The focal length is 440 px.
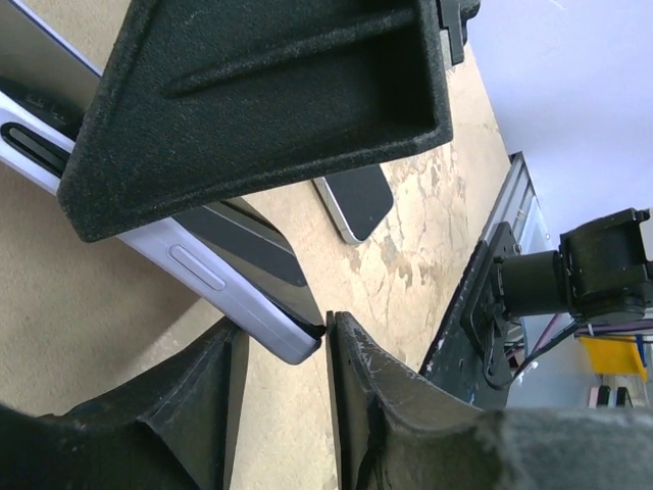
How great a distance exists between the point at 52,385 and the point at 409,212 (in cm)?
28.1

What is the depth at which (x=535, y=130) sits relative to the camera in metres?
0.65

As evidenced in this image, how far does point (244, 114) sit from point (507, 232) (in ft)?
1.62

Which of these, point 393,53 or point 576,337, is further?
point 576,337

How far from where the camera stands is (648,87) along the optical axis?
0.56 meters

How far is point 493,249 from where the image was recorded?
477 millimetres

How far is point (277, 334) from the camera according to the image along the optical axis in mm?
123

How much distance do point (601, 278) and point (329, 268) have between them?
0.26m

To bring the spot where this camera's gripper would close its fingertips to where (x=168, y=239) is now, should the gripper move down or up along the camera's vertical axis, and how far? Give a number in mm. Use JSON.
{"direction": "up", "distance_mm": 28}

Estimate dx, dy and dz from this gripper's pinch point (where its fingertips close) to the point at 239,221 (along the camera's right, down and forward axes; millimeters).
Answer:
(-17, -35, 0)

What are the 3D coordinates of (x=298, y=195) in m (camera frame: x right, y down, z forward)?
(-0.016, -0.028, 0.252)

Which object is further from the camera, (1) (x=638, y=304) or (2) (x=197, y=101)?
(1) (x=638, y=304)

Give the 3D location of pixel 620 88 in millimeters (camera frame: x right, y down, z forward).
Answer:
(378, -201, 573)

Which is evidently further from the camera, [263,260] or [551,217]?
[551,217]

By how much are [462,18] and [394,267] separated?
0.23m

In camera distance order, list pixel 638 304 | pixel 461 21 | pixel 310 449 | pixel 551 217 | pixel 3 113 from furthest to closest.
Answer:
pixel 551 217
pixel 638 304
pixel 310 449
pixel 461 21
pixel 3 113

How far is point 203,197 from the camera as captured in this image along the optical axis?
0.299 ft

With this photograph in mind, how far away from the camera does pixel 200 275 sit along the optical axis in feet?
0.35

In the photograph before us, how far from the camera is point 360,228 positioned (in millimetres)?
276

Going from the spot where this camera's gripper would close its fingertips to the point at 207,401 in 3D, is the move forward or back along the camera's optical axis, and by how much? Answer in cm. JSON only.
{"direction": "back", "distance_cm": 6.4}

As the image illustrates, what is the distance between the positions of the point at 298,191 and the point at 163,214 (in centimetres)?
16.4

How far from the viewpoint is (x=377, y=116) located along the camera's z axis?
9.0cm

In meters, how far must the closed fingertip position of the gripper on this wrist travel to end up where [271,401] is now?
0.08

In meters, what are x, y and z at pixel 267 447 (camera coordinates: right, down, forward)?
(-0.028, 0.094, 0.201)

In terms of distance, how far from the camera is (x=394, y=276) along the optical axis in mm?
322

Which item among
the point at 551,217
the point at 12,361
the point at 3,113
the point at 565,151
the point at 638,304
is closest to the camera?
the point at 3,113
